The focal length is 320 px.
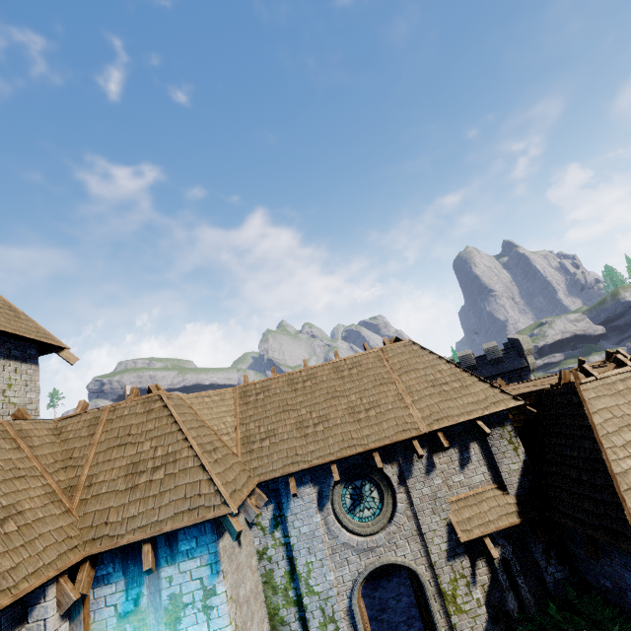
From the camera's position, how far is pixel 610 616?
7531 millimetres

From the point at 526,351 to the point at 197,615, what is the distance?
33123 mm

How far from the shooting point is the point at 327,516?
949 centimetres

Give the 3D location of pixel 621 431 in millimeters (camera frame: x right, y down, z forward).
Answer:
(8066, 3052, 8312)

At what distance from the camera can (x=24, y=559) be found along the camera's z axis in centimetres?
541

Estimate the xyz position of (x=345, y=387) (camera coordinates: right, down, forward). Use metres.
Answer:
(1.10, 2.64, 11.52)

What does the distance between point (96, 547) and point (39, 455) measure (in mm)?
2821

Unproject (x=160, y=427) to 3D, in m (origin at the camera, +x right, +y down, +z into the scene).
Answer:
(-4.13, 2.97, 8.38)

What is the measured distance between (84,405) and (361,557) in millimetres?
9392

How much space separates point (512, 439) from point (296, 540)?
24.3 feet

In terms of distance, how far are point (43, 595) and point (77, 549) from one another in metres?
0.83

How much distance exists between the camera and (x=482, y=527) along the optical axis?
30.1ft

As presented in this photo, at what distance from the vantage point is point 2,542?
535 centimetres

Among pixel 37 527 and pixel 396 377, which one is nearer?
pixel 37 527

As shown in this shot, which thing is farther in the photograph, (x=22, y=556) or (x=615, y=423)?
(x=615, y=423)

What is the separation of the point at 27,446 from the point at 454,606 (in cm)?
1188

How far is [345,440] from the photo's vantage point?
10031 millimetres

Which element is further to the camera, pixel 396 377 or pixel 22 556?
pixel 396 377

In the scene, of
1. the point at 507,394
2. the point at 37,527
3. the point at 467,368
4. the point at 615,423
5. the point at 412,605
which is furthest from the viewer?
the point at 467,368

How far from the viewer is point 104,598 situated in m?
6.51

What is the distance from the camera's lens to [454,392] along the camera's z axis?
10.8 m

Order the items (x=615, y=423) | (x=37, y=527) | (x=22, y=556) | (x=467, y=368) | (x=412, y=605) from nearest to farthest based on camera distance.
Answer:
(x=22, y=556), (x=37, y=527), (x=615, y=423), (x=412, y=605), (x=467, y=368)

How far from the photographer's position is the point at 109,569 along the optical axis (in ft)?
21.9
